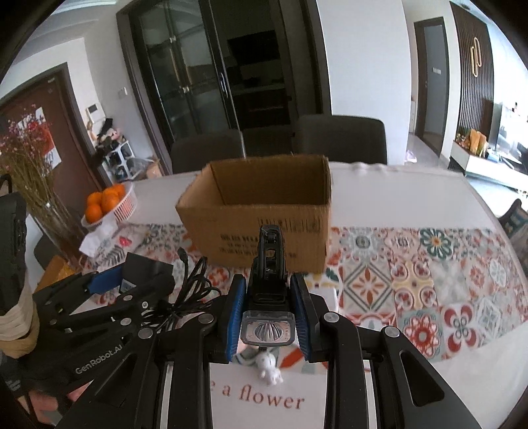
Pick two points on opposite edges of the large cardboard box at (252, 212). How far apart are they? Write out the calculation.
Actual span ~ 19.1 cm
Edges: (251, 262), (254, 157)
Span in the image = sqrt((254 - 251)**2 + (262 - 157)**2) = 105 px
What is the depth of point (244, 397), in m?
0.21
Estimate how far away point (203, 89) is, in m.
1.29
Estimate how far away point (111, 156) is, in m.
1.49
